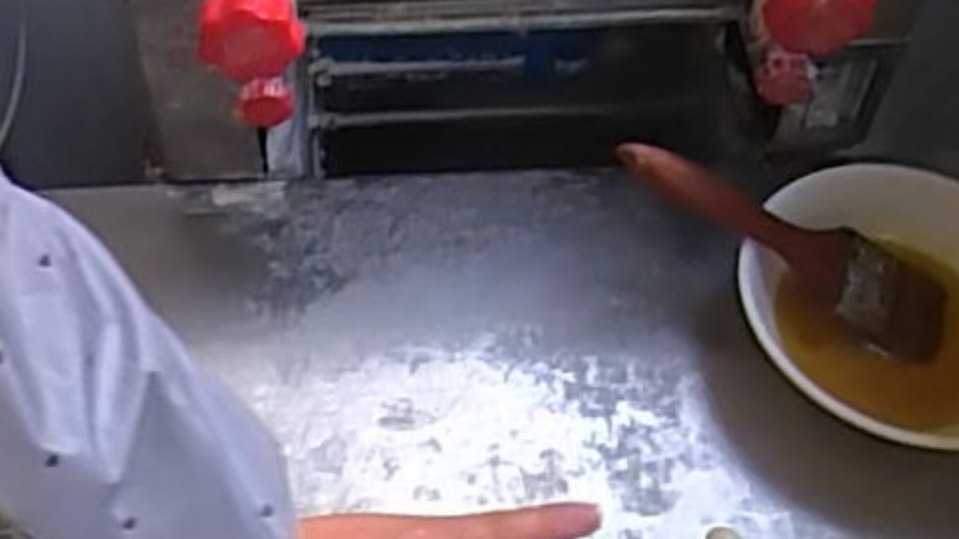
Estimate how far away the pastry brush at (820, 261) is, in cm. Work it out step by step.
Edges: (624, 144), (943, 339)
Actual size across the line of sight ≈ 17.7 cm
Size in pixels = √((943 - 624)² + (339 - 144)²) = 374 px
Focal length ≈ 1160 px
Distance from the camera = focal length · actual size / size in pixels = 1160 · 17.7 / 374 = 54.9 cm
